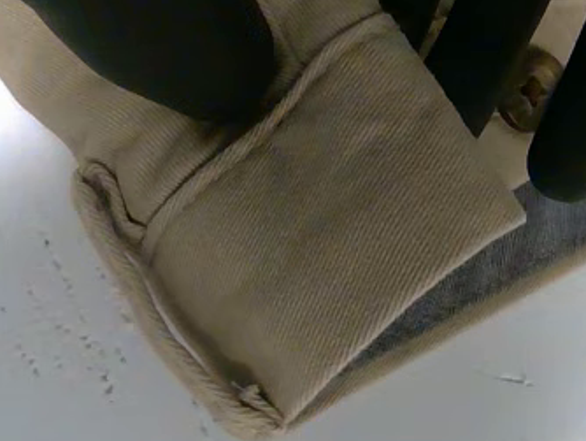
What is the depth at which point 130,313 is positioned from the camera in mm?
135

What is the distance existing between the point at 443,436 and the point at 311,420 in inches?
1.08

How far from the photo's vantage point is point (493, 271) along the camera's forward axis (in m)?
0.151

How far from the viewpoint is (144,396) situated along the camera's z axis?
0.133m

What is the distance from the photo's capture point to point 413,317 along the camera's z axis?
145mm

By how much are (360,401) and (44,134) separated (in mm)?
82

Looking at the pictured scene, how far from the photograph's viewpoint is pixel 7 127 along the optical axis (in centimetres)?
13.9

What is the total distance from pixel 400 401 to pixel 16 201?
3.34 inches

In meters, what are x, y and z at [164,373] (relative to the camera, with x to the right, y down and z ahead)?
(-0.024, 0.029, 0.134)

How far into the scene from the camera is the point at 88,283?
0.136 metres

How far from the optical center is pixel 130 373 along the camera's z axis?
5.25 inches

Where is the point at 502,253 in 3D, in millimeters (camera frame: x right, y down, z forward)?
(47, 7, 153)

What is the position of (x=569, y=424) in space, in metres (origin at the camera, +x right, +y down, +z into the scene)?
(0.059, 0.044, 0.147)

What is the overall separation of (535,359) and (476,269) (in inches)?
0.91

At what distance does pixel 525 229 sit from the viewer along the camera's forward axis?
155mm

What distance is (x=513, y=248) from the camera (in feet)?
0.504
